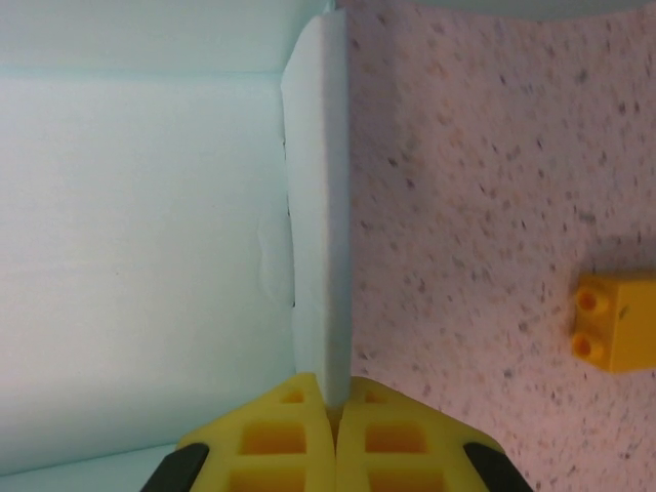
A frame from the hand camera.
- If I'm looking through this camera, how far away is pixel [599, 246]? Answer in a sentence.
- Its depth is about 14.2cm.
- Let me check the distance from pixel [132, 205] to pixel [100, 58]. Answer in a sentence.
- My estimate is 3.6cm.
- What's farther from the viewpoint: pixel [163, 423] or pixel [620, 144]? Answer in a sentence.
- Pixel [620, 144] lies farther out.
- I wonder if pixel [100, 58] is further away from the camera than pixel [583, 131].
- no
